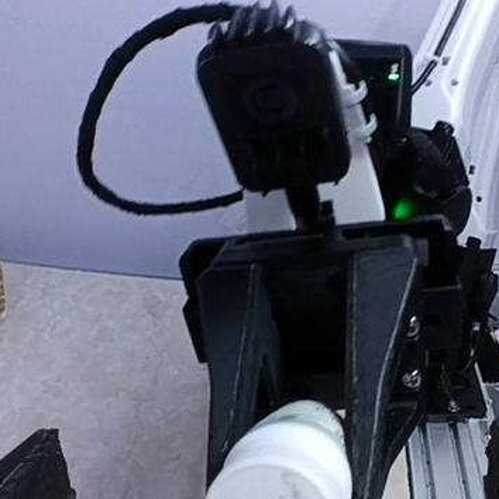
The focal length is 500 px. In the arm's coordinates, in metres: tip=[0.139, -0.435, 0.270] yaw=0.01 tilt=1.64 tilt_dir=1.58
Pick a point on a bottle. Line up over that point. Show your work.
Bottle: pixel (279, 492)
Where the gripper would land: (277, 458)
Gap right in the image ≈ 0.000 m
Gap up in the image ≈ -0.014 m
Image right, in the arm's axes = (cos(yaw), sin(yaw)) = (cos(0.01), sin(0.01)) = (1.000, 0.010)
Image up, in the arm's axes = (-sin(yaw), cos(yaw)) = (-0.010, 1.000)
Move = gap right × image right + gap up × image up = 0.000 × (1.000, 0.010) + (-0.014) × (-0.010, 1.000) = (0.000, -0.014) m
Target = tip + move = (0.139, -0.435) + (0.000, -0.014) = (0.139, -0.449) m
Length of the move = √(0.000² + (-0.014)²) = 0.014 m
Lined up before moving (within 0.02 m)? 0.014 < 0.02, so yes
